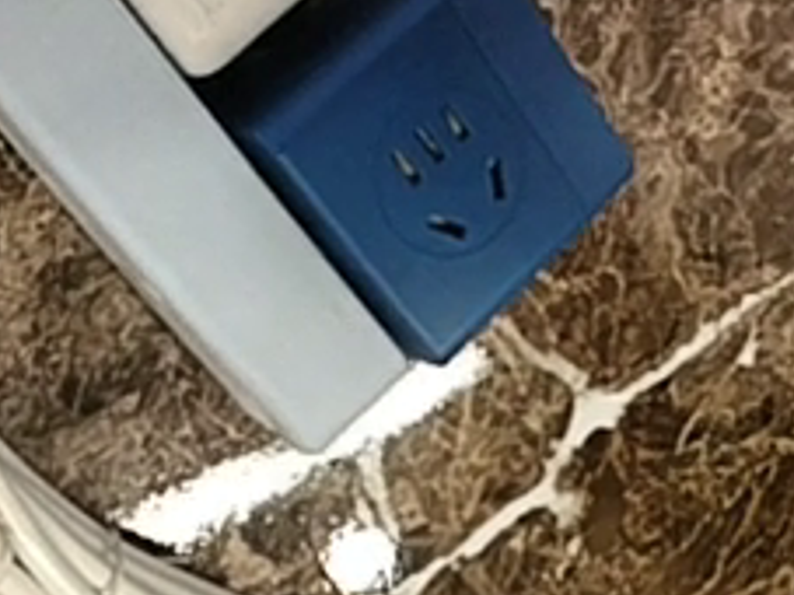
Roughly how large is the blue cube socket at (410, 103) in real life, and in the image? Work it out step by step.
Actual span ≈ 6.5 cm
Opposite edges: (334, 2), (539, 272)
Span in the image = √((539 − 334)² + (272 − 2)²) = 339 px
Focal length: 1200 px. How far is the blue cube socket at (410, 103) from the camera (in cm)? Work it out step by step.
Depth = focal length × actual span ÷ span in the image = 1200 × 6.5 ÷ 339 = 23.0 cm
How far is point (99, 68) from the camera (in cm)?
18.7
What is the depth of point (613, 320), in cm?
32.5
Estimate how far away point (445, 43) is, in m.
0.215
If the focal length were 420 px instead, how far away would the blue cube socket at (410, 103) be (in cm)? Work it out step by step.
Depth = focal length × actual span ÷ span in the image = 420 × 6.5 ÷ 339 = 8.1 cm
